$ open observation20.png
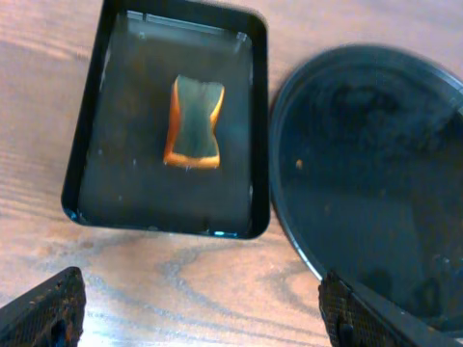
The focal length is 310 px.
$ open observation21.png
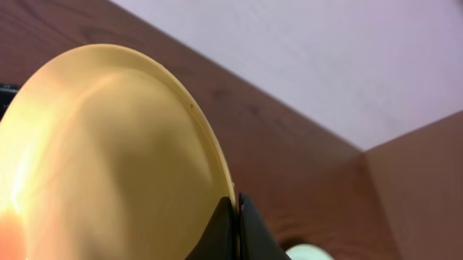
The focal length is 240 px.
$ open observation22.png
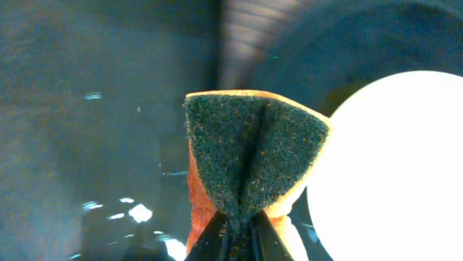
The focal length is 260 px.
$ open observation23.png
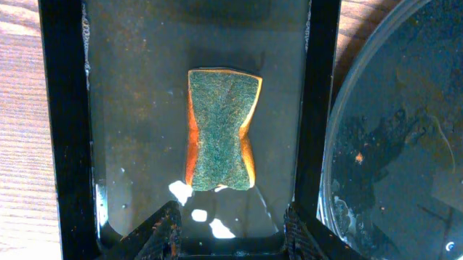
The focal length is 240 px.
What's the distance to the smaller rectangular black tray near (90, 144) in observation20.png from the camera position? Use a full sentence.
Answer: The range from the camera to the smaller rectangular black tray near (90, 144) in observation20.png is 30.4 centimetres.
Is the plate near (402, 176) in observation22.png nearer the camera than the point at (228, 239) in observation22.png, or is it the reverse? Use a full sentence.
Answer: Looking at the plate near (402, 176) in observation22.png and the point at (228, 239) in observation22.png, what sits nearer the lens is the point at (228, 239) in observation22.png.
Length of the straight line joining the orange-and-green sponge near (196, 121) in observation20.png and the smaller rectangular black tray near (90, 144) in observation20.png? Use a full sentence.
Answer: The distance of the orange-and-green sponge near (196, 121) in observation20.png from the smaller rectangular black tray near (90, 144) in observation20.png is about 11.0 centimetres.
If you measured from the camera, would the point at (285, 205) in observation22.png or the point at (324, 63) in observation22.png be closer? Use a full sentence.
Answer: Depth-wise, of the point at (285, 205) in observation22.png and the point at (324, 63) in observation22.png, the nearer is the point at (285, 205) in observation22.png.
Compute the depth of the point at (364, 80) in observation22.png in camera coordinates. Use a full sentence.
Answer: Looking through the camera, the point at (364, 80) in observation22.png is about 22.7 centimetres away.
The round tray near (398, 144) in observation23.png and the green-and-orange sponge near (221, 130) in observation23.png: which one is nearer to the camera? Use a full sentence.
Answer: For the round tray near (398, 144) in observation23.png versus the green-and-orange sponge near (221, 130) in observation23.png, closer to the camera is the green-and-orange sponge.
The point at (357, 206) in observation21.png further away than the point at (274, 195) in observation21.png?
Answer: yep
